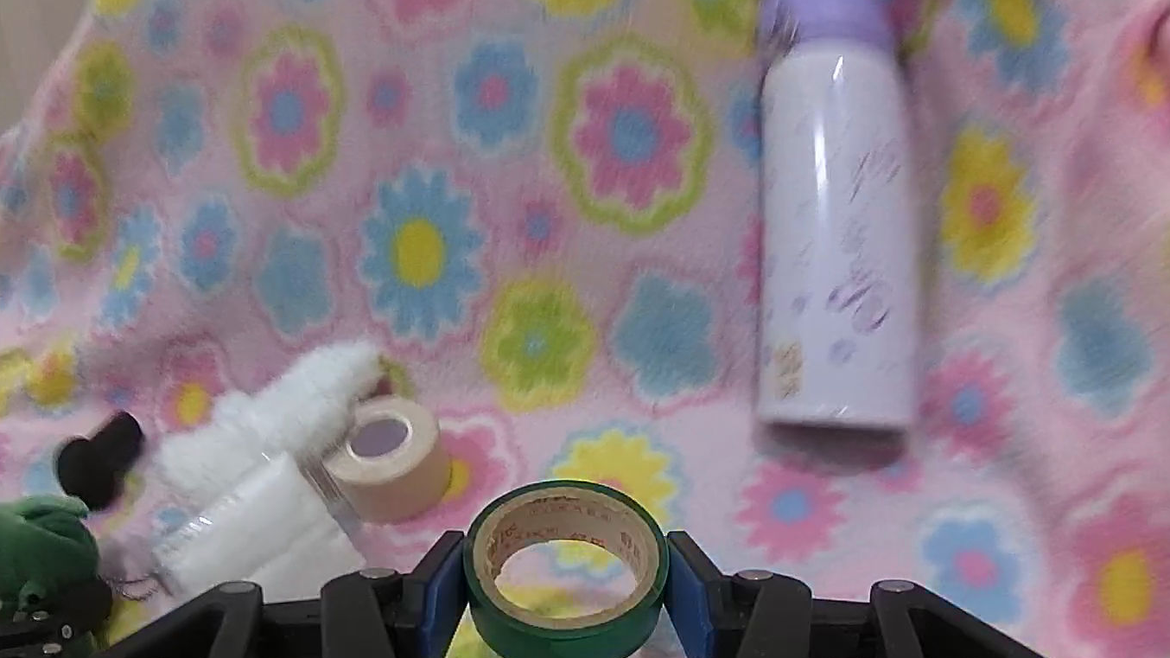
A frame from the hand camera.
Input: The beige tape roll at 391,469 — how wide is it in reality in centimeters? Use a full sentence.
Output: For the beige tape roll at 391,469, the width is 4.6 centimeters.
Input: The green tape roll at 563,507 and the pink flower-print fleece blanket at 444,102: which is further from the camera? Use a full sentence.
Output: Comparing how far the green tape roll at 563,507 and the pink flower-print fleece blanket are from the camera, the farther is the pink flower-print fleece blanket.
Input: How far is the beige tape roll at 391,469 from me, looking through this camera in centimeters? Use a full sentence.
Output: Judging by eye, the beige tape roll at 391,469 is 23.5 centimeters from the camera.
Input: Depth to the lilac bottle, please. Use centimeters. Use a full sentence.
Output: The lilac bottle appears at a camera distance of 20.9 centimeters.
